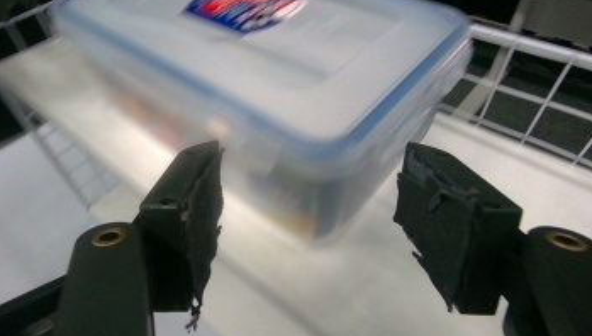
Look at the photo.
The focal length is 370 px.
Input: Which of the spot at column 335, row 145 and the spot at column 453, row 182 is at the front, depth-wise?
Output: the spot at column 453, row 182
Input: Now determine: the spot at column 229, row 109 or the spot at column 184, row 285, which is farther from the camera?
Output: The spot at column 229, row 109.
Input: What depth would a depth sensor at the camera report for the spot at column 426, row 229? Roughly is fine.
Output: Maybe 9 centimetres.
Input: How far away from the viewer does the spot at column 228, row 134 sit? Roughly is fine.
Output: Roughly 16 centimetres from the viewpoint.
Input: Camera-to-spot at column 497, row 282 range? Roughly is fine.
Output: Around 8 centimetres.
